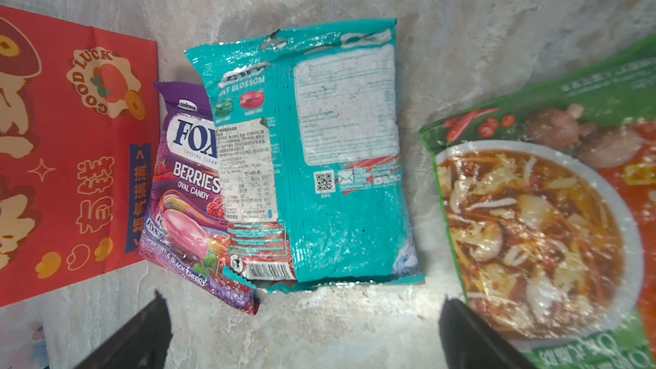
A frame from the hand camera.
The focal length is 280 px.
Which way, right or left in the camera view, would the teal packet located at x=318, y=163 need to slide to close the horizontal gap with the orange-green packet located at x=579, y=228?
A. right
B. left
A
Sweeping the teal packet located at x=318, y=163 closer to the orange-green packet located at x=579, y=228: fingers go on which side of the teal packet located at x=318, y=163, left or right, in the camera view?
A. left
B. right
A
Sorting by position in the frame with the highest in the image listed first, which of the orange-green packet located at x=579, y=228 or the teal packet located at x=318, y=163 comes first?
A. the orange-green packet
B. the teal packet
B
